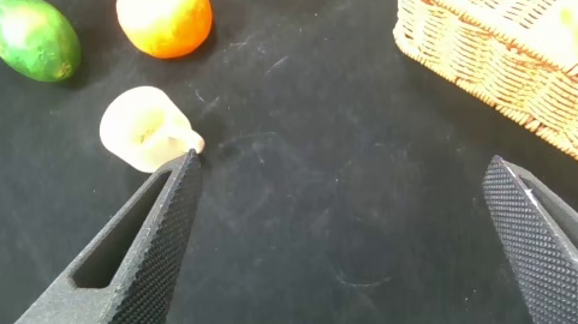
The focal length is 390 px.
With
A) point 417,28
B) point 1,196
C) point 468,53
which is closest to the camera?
point 468,53

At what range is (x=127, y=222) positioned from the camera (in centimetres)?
10.0

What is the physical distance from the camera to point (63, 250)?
0.30 metres

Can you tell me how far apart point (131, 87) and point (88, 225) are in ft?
0.41

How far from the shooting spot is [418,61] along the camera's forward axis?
0.29 meters

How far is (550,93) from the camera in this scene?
21.3cm

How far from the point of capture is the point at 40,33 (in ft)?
1.11

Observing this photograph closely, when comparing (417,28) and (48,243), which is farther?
(48,243)

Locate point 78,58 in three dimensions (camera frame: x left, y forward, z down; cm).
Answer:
(18.5, 36.0, -9.1)

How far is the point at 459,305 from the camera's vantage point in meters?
0.21

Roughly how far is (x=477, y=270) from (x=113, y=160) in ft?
0.92

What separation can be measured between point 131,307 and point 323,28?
28.5 cm

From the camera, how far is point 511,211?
102 mm

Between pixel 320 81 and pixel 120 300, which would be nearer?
pixel 120 300

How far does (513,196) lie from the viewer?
0.10 meters

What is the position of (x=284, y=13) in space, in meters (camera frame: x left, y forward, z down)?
(0.003, 0.342, -0.126)

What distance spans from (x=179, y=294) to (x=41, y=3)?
0.917 feet
